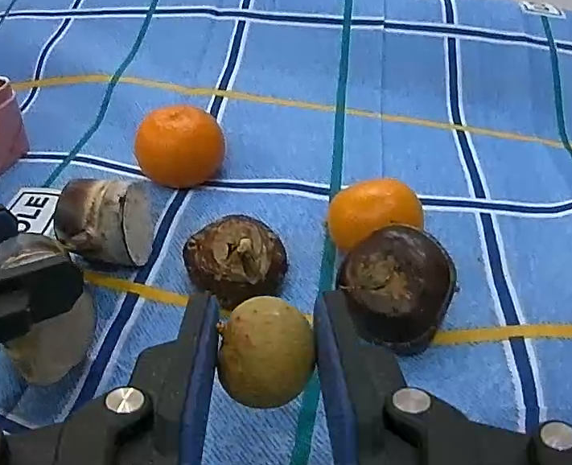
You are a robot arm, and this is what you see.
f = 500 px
the spot at (72, 341) vs the spot at (462, 112) nearer = the spot at (72, 341)
estimated 3D distance, the spot at (462, 112) to the spot at (147, 340) = 24 centimetres
camera range to the spot at (248, 413) = 16 centimetres
farther one between the spot at (485, 146) and the spot at (147, 340) = the spot at (485, 146)
the spot at (516, 381)/the spot at (105, 296) closer to camera = the spot at (516, 381)
Euclidean the spot at (72, 341)–the spot at (105, 296) = 5 centimetres
